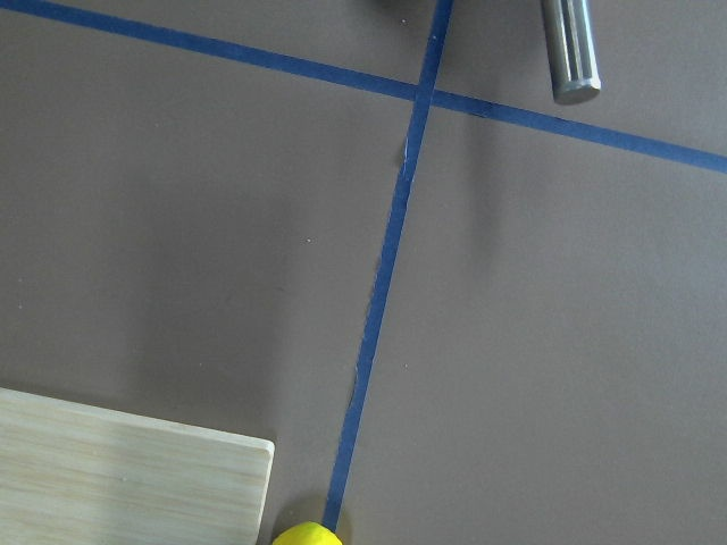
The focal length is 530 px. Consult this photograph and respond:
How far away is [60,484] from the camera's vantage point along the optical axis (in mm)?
322

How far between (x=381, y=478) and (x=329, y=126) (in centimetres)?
22.9

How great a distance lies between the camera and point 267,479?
332mm

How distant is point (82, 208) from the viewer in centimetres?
32.8

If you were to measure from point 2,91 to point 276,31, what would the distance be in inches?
6.84

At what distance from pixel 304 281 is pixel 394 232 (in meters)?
0.07

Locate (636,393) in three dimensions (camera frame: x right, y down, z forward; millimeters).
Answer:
(178, 81, 344)

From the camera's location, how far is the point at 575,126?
0.34 metres

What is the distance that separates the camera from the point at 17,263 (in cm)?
32.9

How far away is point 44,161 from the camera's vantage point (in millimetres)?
326

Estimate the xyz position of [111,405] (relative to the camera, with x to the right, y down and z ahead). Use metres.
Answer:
(-0.161, 0.086, 0.334)

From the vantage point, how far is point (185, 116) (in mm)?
327

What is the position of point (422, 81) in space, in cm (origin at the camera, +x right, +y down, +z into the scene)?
(3.6, -11.9, 33.0)

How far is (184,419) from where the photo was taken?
0.34 m

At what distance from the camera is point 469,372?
34.0 cm

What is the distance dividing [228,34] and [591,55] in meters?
0.22

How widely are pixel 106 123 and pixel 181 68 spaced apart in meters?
0.06

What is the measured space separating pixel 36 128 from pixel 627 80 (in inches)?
14.67
